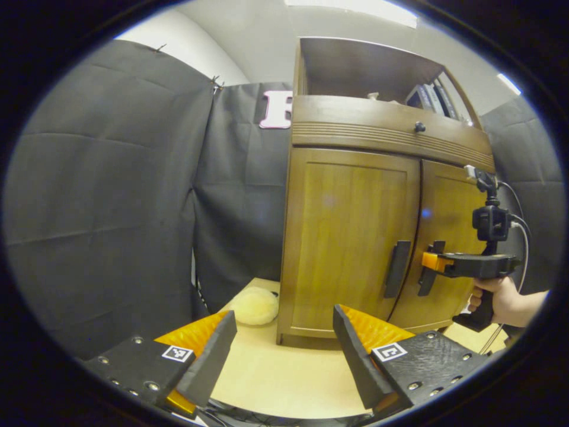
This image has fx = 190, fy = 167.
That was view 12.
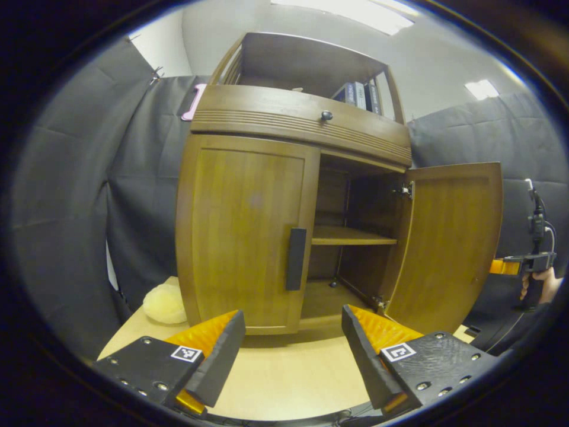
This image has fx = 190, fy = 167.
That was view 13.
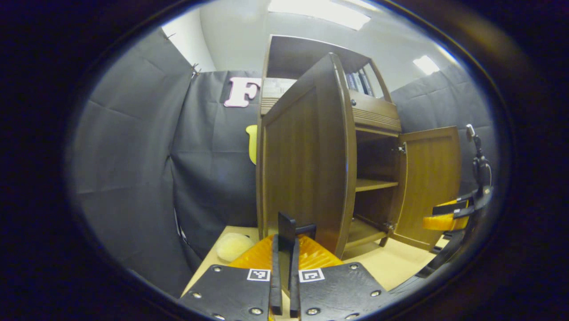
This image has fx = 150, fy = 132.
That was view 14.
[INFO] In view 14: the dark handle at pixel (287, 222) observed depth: 4.2 inches.
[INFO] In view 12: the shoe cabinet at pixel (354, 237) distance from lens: 15.7 inches.
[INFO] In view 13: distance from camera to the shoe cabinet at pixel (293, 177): 14.2 inches.
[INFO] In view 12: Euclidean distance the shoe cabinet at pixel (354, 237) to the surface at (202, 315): 45.9 inches.
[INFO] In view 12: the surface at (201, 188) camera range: 42.6 inches.
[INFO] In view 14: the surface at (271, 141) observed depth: 11.7 inches.
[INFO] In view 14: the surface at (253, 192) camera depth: 31.9 inches.
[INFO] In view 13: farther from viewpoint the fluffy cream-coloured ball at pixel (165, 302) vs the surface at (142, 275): The surface at (142, 275).
